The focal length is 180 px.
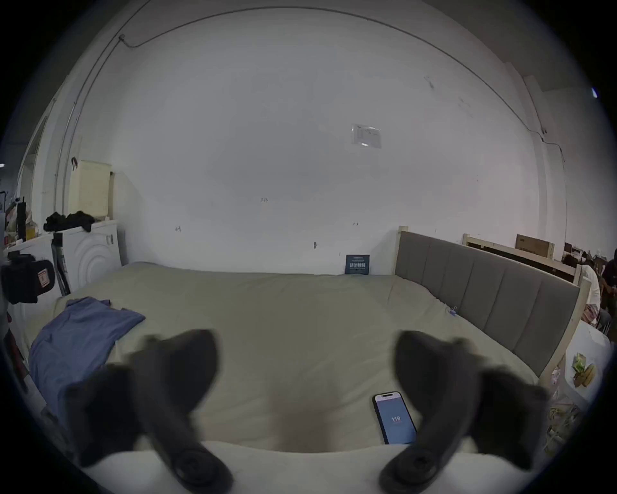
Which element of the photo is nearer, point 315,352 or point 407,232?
point 315,352

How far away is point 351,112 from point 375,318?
130.0 centimetres

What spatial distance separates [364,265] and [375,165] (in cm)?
71.6

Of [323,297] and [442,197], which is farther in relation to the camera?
[442,197]

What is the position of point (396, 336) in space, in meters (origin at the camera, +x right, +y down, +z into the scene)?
(0.298, 0.302, 0.529)

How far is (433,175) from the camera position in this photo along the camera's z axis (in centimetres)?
118.9

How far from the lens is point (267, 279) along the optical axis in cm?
101.9

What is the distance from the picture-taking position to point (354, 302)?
0.784 m

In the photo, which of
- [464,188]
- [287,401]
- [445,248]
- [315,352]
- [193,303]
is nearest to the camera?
[287,401]

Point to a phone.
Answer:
[393,417]

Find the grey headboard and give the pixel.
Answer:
[483,294]

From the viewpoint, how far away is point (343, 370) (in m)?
0.410

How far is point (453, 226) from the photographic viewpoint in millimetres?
1300

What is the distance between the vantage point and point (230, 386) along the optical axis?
0.324 meters

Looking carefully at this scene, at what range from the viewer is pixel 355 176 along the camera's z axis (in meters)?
1.145

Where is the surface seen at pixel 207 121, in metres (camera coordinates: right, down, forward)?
(-0.717, -0.889, 0.958)

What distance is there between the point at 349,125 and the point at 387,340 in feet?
4.191

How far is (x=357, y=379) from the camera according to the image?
376 millimetres

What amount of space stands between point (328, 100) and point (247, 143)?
0.648 metres
